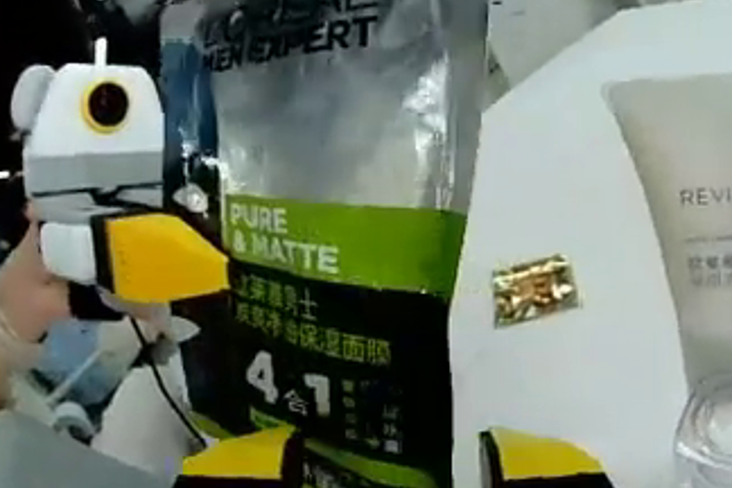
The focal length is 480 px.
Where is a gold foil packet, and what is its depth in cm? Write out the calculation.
Pixel: (527, 290)
Opposite edges: (494, 299), (573, 279)
Apparent size = √((573 - 494)² + (299 - 279)²) = 81 px
True size ≈ 6.2 cm
Distance from the camera = focal length · true size / apparent size = 480 · 6.2 / 81 = 36.7 cm
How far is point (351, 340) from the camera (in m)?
0.107
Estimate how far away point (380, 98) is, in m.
0.097
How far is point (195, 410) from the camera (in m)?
0.156
